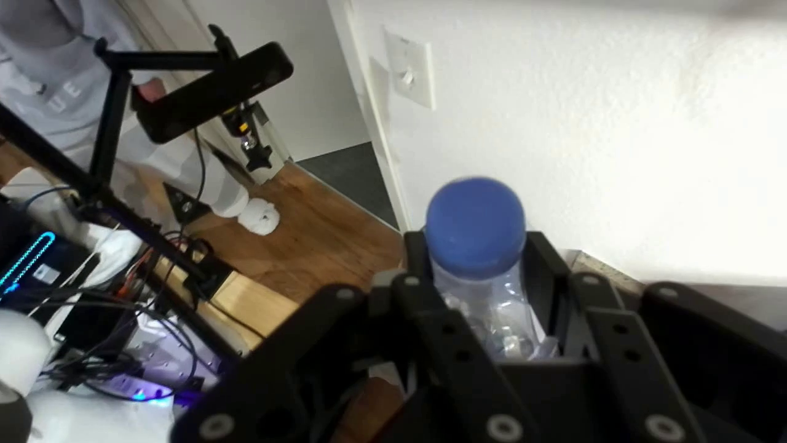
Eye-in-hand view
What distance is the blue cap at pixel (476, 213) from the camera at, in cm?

14.9 centimetres

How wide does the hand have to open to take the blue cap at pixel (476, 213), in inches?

1.3 inches

